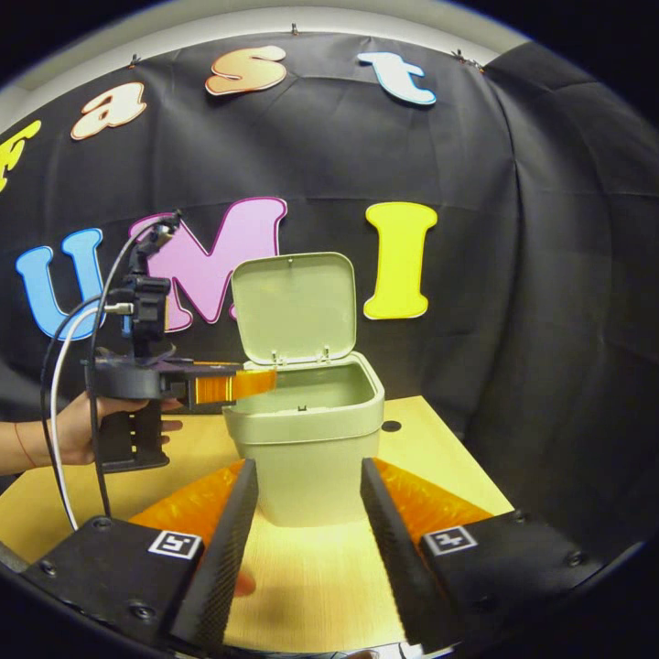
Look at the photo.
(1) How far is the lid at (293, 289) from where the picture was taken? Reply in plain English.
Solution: Approximately 45.2 centimetres.
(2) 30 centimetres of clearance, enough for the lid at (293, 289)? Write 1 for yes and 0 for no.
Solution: 1
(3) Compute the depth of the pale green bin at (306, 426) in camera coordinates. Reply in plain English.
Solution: The camera is 31.0 centimetres from the pale green bin at (306, 426).
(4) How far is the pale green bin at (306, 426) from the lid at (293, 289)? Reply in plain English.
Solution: About 24.4 centimetres, straight-line.
